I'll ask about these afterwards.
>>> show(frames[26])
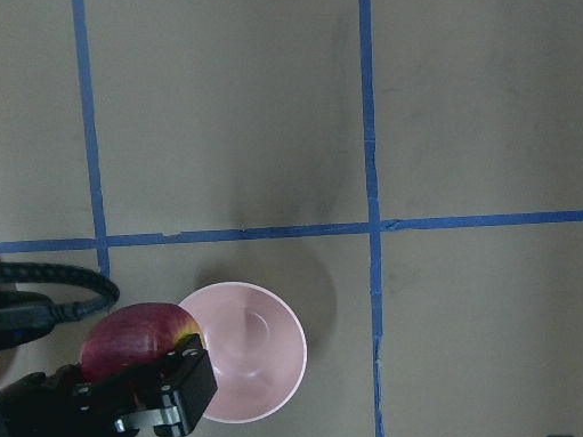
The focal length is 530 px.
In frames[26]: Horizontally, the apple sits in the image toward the left.
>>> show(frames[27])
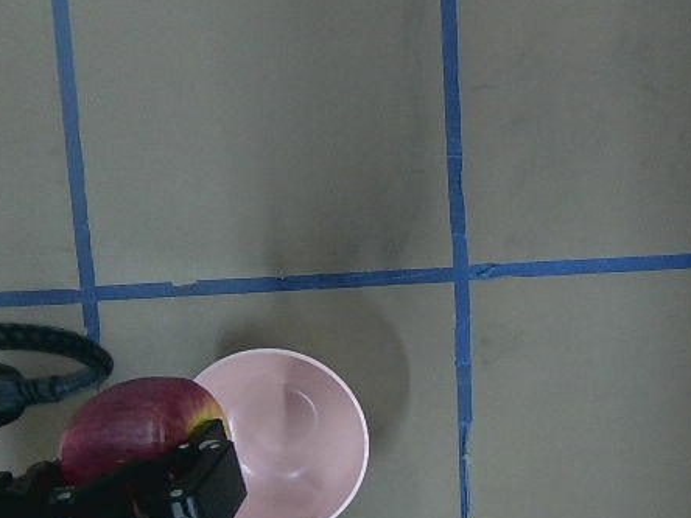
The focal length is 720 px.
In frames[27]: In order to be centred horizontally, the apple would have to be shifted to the right.
